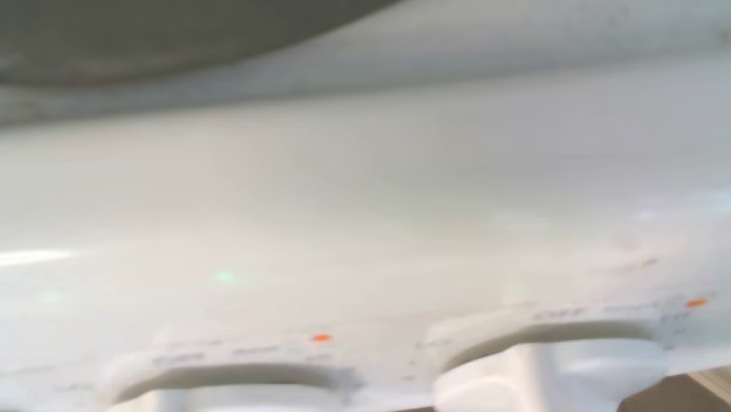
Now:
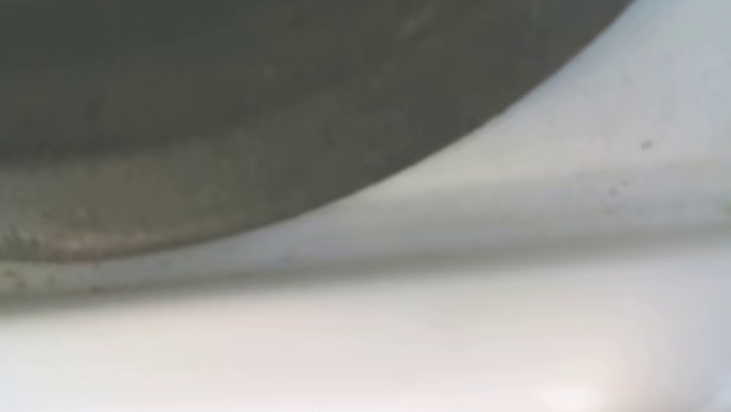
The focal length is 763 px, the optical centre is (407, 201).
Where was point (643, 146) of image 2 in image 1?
out of view
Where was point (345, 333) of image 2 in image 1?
[350, 149]
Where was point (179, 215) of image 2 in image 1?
[184, 36]
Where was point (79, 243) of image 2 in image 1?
[86, 66]
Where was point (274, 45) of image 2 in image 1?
out of view
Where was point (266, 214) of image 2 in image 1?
[270, 36]
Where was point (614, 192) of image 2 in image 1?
[612, 22]
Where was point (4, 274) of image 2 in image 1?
[11, 106]
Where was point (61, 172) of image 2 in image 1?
out of view
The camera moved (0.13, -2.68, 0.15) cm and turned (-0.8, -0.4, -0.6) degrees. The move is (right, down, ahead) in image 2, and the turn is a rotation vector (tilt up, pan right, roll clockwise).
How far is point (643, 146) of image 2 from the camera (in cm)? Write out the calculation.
Same point in image 1: out of view, so can't triangulate
Depth ≈ 11.3 cm
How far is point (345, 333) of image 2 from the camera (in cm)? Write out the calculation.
Same point in image 1: (350, 149)
Lens distortion: small
Without the rotation = (350, 149) rotated by (0.8, 0.4, 0.6) degrees = (356, 138)
Parallax in y = 138 - 333 = -195 px
Pixels from centre = 138 - 201 = -63 px
Depth = (focal length * move down - pixels from centre * move ahead) / parallax = (763 * (-2.68) - (-63) * 0.15) / (-195) = (-2044.84 - (-9.45)) / (-195) = -2035.39 / (-195) = 10.4 cm
